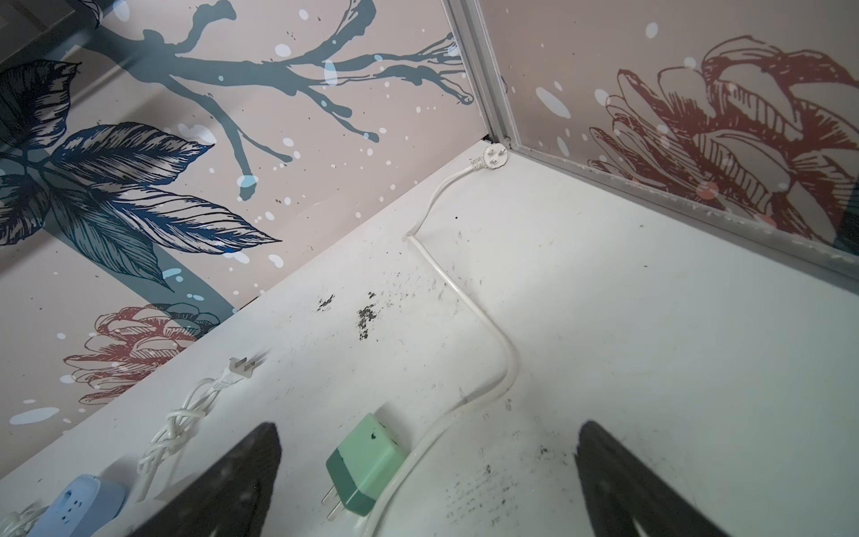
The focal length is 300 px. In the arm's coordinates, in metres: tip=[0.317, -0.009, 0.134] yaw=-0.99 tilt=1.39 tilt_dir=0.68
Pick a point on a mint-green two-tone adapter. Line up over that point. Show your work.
Mint-green two-tone adapter: pixel (365, 461)
Going straight down, the gripper lands at: (531, 532)
Gap right in the image ≈ -0.097 m
Gap up in the image ≈ 0.041 m
Image right, in the arm's axes = (cos(yaw), sin(yaw)) = (cos(-0.99), sin(-0.99)) = (0.549, -0.836)
Image up, in the arm's axes = (-sin(yaw), cos(yaw)) = (0.836, 0.549)
Move = gap right · image right + gap up · image up = -0.097 · (0.549, -0.836) + 0.041 · (0.836, 0.549) = (-0.019, 0.104) m
Goal = tip + move = (0.317, -0.009) + (-0.019, 0.104) = (0.298, 0.095) m
Distance to move = √((-0.019)² + 0.104²) = 0.106 m
Lined up to begin with (within 0.02 m)? 0.106 ≥ 0.02, so no
